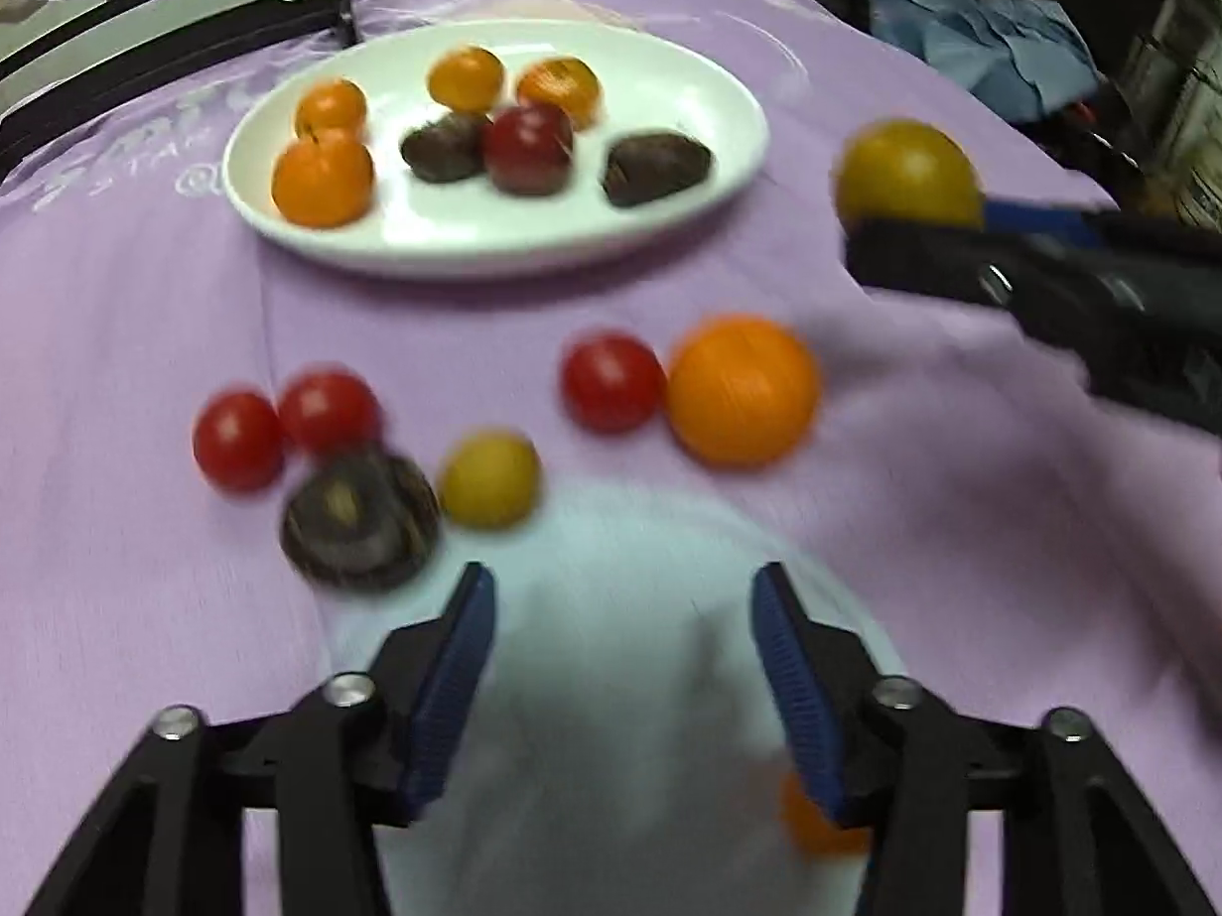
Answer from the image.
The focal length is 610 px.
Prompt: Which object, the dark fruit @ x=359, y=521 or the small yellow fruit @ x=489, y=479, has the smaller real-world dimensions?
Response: small yellow fruit

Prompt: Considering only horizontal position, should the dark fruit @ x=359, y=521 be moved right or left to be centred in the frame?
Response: right

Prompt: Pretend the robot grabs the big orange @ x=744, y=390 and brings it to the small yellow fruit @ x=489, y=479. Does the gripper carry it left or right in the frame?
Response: left

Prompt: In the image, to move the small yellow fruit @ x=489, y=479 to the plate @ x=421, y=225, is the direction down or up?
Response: up

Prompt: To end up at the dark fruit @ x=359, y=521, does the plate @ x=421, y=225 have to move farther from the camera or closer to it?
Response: closer

